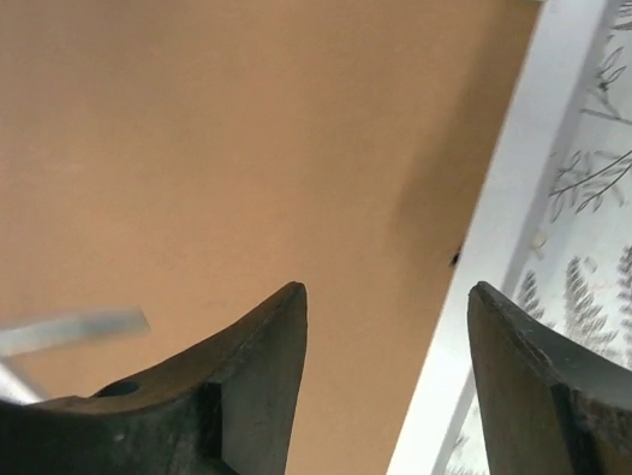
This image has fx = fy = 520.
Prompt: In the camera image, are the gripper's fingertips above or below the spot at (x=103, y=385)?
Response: above

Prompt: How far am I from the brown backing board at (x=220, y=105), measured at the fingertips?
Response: around 14.4 cm

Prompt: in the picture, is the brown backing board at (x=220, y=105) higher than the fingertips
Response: yes

